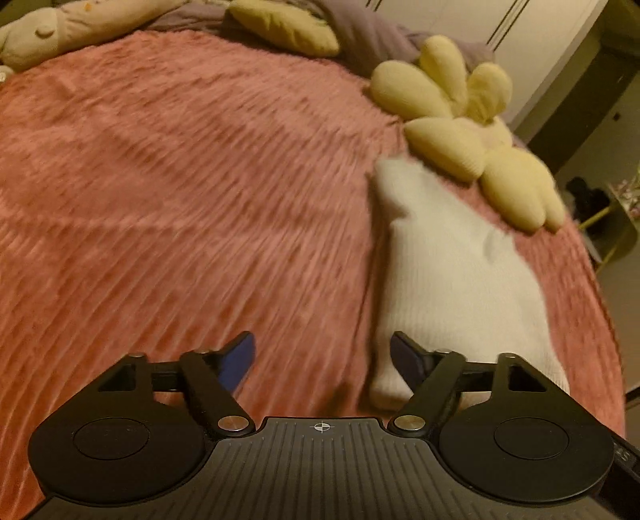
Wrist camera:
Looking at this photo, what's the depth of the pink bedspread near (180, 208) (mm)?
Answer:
About 234 millimeters.
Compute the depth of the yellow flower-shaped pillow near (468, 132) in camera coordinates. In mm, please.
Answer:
About 453 millimeters.
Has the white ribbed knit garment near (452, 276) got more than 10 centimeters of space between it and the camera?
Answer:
Yes.
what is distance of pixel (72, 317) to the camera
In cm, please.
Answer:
About 14.4 centimeters.
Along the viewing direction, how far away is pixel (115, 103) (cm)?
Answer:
About 27.6 centimeters.
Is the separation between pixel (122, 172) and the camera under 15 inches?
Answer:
Yes.
